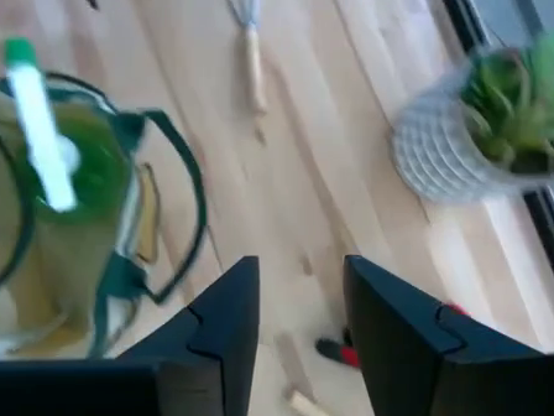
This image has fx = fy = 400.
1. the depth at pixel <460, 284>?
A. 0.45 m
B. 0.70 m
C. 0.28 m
A
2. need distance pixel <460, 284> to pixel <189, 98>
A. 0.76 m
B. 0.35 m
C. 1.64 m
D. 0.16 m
B
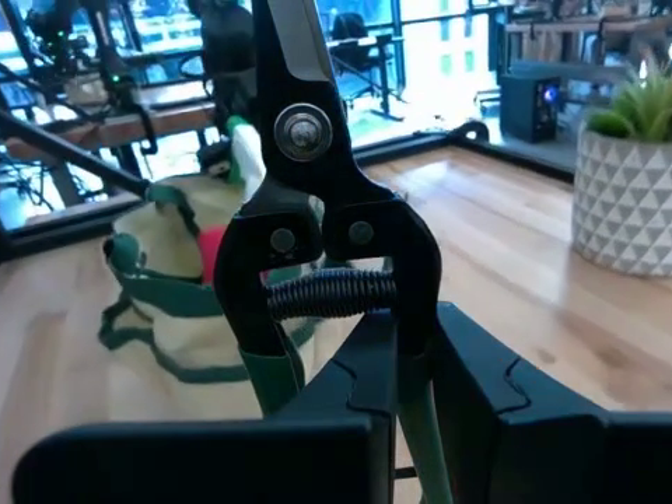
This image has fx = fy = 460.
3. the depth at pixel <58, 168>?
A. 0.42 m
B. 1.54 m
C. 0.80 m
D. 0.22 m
B
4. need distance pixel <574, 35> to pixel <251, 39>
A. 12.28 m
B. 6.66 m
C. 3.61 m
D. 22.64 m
C
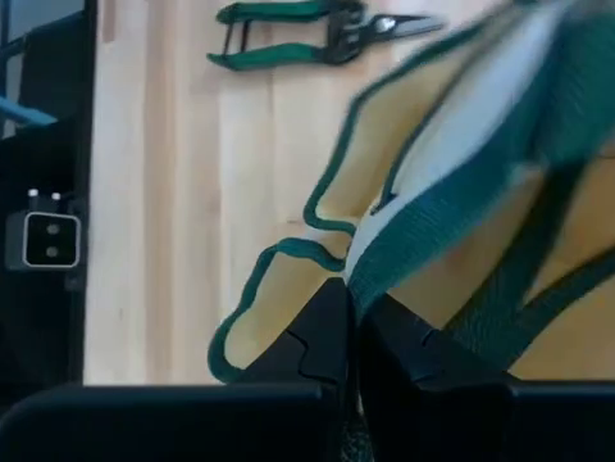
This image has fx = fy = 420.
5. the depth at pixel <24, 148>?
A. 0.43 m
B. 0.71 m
B
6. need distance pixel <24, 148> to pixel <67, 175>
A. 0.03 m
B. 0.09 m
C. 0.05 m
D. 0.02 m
B
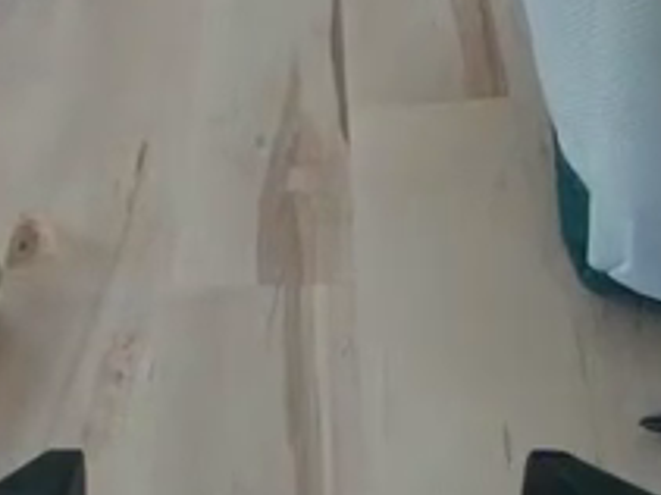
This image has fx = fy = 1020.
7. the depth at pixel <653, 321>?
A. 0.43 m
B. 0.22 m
B
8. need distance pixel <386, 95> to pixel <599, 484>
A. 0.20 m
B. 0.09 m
A
